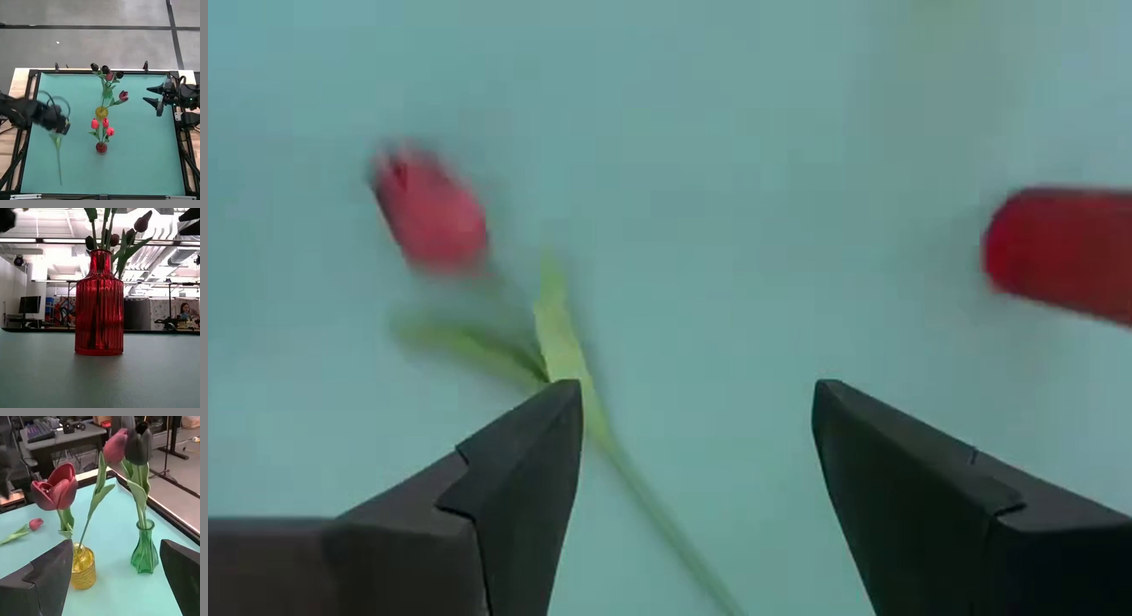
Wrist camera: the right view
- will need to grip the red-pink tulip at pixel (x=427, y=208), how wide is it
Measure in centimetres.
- around 3.3cm
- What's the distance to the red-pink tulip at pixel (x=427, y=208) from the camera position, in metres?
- around 0.209m
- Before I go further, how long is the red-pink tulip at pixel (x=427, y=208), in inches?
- around 2.2in
